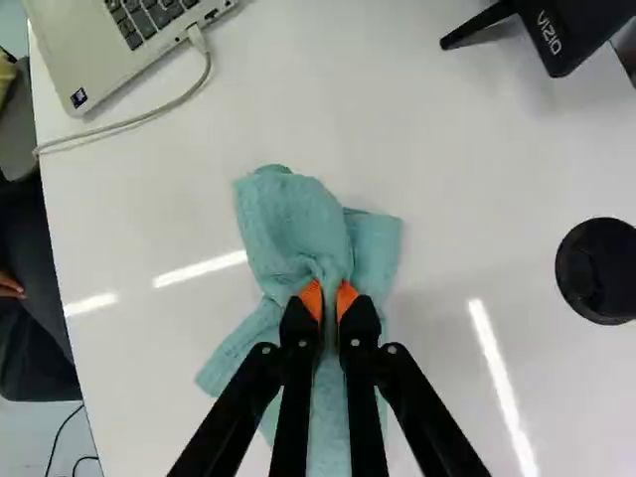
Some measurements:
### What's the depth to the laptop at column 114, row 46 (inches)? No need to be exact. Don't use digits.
Nine inches.

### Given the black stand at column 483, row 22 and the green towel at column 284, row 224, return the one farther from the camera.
The black stand.

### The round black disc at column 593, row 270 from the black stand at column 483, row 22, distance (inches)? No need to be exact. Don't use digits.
Nine inches.

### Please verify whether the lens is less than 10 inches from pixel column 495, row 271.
Yes.

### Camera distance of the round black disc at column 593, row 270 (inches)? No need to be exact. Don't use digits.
Eight inches.

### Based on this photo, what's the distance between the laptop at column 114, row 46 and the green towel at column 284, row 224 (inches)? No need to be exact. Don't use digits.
Eleven inches.

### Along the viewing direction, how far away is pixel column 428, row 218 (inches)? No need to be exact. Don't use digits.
Eight inches.

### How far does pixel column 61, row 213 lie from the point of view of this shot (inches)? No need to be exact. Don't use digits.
Nine inches.

